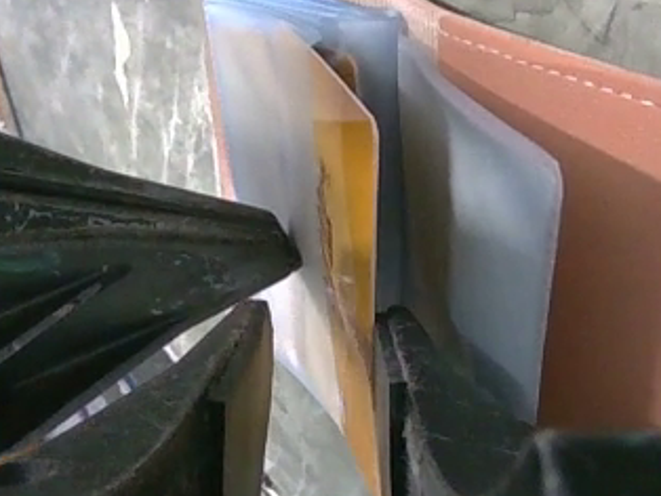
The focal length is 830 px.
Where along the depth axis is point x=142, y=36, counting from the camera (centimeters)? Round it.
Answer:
That's 27 centimeters.
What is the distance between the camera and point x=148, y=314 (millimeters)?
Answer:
Around 181 millimeters.
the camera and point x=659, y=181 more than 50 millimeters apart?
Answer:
yes
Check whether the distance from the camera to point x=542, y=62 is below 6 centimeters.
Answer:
no
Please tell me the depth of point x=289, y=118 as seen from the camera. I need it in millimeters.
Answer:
About 164 millimeters.
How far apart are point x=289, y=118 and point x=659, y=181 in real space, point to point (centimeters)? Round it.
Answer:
8 centimeters
